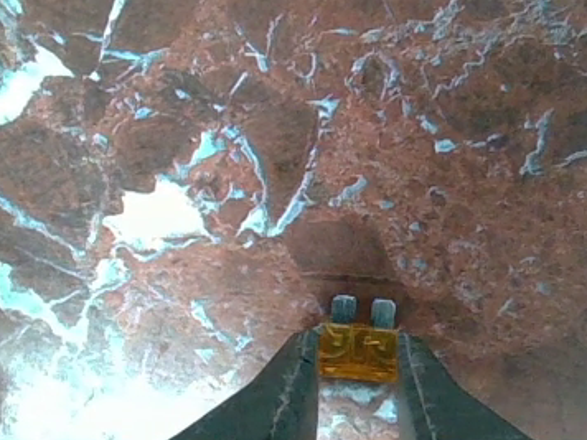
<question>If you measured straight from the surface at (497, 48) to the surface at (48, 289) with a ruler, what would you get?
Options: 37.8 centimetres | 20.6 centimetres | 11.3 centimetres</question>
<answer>11.3 centimetres</answer>
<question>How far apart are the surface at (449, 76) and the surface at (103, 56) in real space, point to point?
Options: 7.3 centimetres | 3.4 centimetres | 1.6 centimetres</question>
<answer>7.3 centimetres</answer>
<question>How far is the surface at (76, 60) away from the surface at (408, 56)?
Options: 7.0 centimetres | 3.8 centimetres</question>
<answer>7.0 centimetres</answer>
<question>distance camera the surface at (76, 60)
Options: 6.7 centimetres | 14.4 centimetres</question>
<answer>14.4 centimetres</answer>
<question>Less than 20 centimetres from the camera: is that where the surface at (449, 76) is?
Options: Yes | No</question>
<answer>Yes</answer>
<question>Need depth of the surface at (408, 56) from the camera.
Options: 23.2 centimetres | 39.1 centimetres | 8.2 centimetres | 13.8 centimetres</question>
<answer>13.8 centimetres</answer>
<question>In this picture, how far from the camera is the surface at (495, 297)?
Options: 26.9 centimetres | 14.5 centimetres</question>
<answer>14.5 centimetres</answer>
